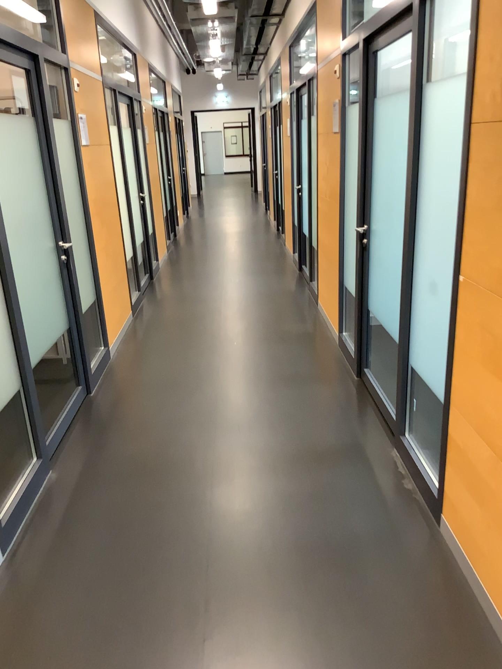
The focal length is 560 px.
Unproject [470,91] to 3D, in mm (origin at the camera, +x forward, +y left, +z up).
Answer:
(1734, -689, 736)

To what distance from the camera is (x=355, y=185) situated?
3.82 metres

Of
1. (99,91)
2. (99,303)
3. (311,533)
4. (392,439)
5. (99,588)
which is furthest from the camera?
(99,91)

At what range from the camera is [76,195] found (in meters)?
3.60

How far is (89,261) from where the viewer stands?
3.94m

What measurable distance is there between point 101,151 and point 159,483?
2.79 m

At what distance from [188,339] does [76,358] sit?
1233 mm

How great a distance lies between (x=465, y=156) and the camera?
1.79m

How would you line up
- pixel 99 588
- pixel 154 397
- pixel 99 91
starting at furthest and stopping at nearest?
pixel 99 91 > pixel 154 397 > pixel 99 588

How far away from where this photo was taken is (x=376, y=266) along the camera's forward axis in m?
4.24

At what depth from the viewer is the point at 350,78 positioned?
12.0 feet

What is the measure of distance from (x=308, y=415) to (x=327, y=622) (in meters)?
1.49

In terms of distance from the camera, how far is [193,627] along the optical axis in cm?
189

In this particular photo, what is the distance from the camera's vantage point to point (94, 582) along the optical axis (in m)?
2.10

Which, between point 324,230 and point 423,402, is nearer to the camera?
point 423,402

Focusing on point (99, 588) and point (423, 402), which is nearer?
point (99, 588)

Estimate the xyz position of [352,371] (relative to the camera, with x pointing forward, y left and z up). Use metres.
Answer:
(3.80, -0.70, -0.30)

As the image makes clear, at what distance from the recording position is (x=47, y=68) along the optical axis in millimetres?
3158

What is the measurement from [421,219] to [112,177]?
307cm

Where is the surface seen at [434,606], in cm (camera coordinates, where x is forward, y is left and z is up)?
(193, -64, -97)

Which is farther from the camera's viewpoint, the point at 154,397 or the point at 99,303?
the point at 99,303

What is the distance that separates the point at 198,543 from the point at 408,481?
3.32 ft

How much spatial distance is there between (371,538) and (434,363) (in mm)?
763
